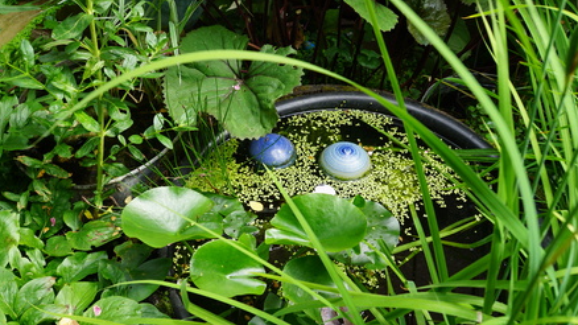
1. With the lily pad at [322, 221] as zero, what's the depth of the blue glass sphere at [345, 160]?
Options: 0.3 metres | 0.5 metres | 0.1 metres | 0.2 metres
0.3 metres
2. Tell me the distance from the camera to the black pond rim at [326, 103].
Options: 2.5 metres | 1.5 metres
1.5 metres
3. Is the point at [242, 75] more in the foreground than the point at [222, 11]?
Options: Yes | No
Yes
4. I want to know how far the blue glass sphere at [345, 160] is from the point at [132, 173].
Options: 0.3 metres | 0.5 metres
0.3 metres
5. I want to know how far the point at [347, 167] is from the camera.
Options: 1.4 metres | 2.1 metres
1.4 metres
